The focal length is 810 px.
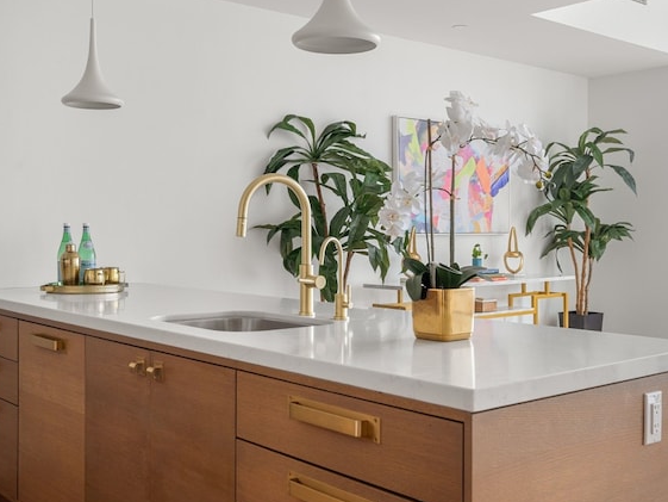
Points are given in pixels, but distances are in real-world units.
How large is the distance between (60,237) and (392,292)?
6.53 ft

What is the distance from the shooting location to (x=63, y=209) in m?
3.86

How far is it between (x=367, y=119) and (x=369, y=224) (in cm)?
80

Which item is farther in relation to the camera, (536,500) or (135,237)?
(135,237)

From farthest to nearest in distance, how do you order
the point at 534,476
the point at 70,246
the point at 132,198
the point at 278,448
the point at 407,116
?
1. the point at 407,116
2. the point at 132,198
3. the point at 70,246
4. the point at 278,448
5. the point at 534,476

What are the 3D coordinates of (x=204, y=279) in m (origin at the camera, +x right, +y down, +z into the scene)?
(-0.70, 0.15, 4.38)

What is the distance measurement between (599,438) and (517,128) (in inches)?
27.7

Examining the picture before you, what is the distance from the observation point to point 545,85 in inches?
248

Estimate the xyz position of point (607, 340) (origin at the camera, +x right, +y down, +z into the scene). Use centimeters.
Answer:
(60, 20, 177)

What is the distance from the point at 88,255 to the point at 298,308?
120cm

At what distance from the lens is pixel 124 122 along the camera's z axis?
4.07 m

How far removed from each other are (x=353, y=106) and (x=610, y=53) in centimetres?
206

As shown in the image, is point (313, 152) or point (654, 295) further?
point (654, 295)

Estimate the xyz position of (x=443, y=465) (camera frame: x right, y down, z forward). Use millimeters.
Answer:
(172, 336, 1274)

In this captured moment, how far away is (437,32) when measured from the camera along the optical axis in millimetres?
5171

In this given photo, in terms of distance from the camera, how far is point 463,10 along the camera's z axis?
4.66 m

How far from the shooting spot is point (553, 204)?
580 centimetres

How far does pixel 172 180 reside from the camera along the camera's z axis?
4240 mm

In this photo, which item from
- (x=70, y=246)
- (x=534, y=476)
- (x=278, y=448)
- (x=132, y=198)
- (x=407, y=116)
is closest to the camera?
(x=534, y=476)

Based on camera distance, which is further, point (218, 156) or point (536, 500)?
point (218, 156)

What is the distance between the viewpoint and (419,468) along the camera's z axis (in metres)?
1.32

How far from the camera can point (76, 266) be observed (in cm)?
331

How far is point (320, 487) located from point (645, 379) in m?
0.65
